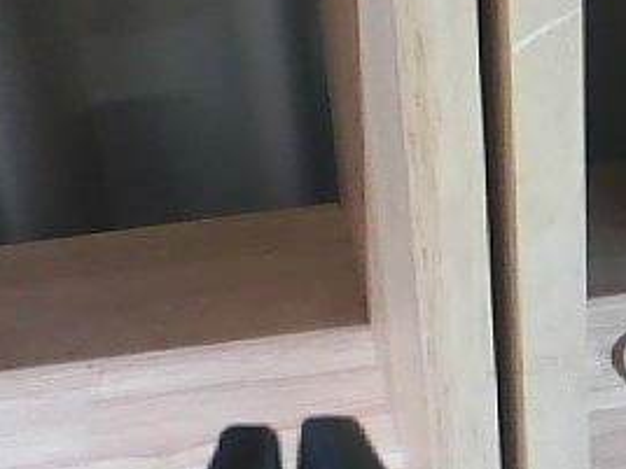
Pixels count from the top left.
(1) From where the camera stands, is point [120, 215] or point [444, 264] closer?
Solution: Point [444, 264]
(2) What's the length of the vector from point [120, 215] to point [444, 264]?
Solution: Around 406 mm
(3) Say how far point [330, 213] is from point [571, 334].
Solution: Around 303 mm
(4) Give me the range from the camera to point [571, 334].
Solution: Around 289 mm
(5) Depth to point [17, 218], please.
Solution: Around 647 mm
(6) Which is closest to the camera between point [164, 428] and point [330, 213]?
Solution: Point [164, 428]
